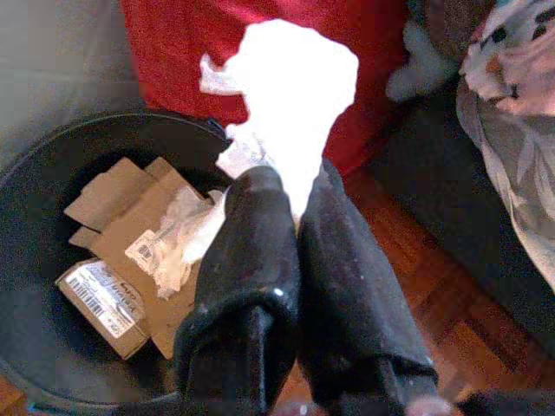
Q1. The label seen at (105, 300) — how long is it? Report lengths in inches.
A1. about 4 in

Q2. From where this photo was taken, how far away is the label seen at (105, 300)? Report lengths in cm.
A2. about 41 cm

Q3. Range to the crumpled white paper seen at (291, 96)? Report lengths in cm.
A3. about 9 cm

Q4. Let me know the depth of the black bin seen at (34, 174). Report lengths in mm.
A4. about 354 mm

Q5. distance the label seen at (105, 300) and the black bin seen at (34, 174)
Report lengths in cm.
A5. about 16 cm

